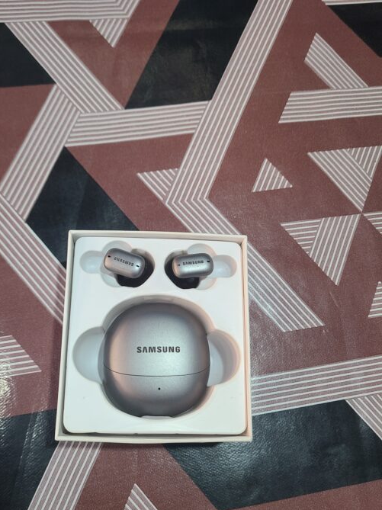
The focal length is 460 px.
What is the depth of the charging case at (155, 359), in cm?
23.6
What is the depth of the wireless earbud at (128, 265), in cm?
25.0
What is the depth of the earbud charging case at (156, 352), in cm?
23.6
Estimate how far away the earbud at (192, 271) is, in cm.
25.1
